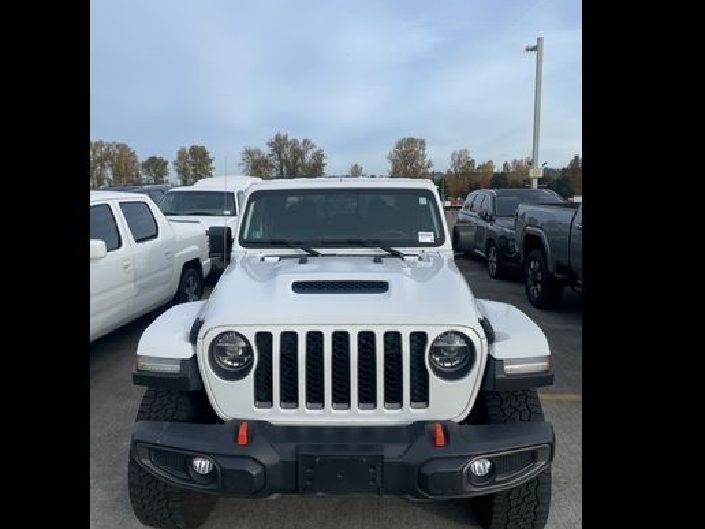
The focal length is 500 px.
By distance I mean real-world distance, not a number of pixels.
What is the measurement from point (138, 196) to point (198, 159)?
96.3 ft

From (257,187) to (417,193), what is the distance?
1199 mm

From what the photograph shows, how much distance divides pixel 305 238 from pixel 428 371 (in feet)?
5.11

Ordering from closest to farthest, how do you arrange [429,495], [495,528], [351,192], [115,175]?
[429,495], [495,528], [351,192], [115,175]

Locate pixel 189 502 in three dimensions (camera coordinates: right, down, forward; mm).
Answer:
(-825, 1199, 2544)

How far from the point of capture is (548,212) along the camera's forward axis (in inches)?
268

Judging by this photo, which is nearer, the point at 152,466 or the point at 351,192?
the point at 152,466

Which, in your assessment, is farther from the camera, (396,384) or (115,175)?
(115,175)

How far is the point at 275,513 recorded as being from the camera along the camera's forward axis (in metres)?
2.76

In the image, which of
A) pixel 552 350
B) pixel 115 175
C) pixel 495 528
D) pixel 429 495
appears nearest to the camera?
pixel 429 495

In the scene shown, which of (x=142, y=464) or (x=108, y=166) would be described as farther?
(x=108, y=166)

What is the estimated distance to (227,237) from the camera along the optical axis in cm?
383

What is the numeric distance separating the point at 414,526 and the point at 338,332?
3.91 ft

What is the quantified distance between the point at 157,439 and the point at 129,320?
3450 millimetres

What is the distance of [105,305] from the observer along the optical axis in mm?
4811

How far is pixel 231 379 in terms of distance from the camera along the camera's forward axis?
2.33m

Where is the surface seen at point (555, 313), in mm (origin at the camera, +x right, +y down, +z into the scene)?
(2745, 662, 6902)

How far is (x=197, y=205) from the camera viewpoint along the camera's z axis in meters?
9.51

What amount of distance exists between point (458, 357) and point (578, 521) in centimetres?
124

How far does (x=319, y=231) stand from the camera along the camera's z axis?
3556mm

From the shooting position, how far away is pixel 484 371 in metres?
2.38

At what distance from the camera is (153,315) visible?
6685 millimetres

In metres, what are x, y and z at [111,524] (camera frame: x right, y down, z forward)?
(-1.29, 1.39, 2.69)
